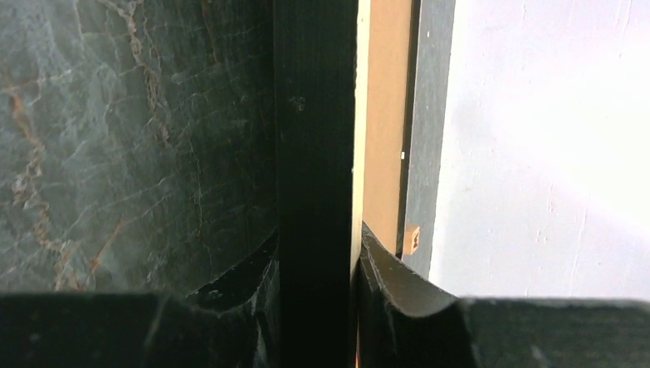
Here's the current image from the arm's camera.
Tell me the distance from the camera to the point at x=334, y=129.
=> 3.3 inches from the camera.
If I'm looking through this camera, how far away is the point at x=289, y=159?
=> 3.5 inches or so.
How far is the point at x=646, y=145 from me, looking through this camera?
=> I'd say 20.8 inches.
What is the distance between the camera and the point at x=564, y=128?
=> Looks like 22.6 inches.
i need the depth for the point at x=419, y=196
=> I'd estimate 21.8 inches.
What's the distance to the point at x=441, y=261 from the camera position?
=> 27.9 inches from the camera.
